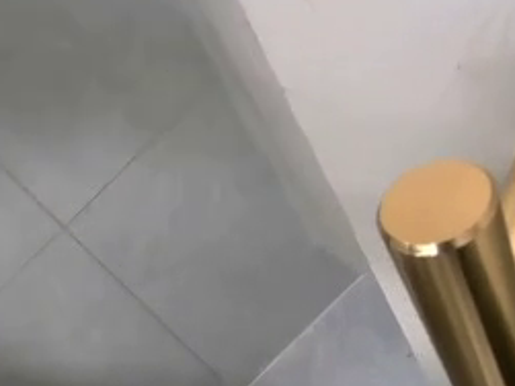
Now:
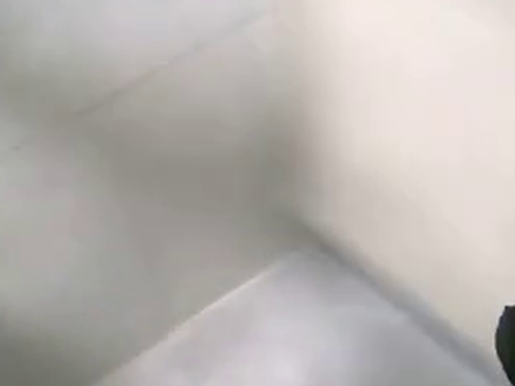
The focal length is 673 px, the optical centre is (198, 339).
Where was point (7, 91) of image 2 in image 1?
[15, 223]
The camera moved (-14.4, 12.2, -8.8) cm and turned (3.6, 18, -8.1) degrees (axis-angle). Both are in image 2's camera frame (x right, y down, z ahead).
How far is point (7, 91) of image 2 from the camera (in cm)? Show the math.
Match in image 1: (15, 223)
Lens distortion: small
Corrected for the turn = (15, 223) rotated by (-3.6, -18, 8.1) degrees = (-219, 208)
Shift in x = -219 - 7 = -226 px
Pixels from centre = -219 - 198 = -417 px
Depth = (focal length × move right - pixels from centre × move ahead) / shift = (673 × (-14.4) - (-417) × (-8.8)) / (-226) = (-9691.2 - 3669.6) / (-226) = -13360.8 / (-226) = 59.1 cm
